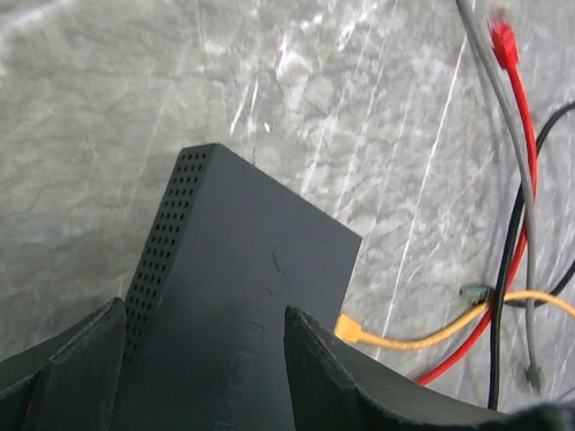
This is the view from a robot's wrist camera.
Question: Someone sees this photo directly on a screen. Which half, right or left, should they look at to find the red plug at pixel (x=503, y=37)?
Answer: right

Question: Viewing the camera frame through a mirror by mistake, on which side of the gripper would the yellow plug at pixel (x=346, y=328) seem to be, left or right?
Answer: left

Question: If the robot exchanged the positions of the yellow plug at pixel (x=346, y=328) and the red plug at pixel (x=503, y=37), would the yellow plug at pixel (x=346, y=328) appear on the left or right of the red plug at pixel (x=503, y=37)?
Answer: right

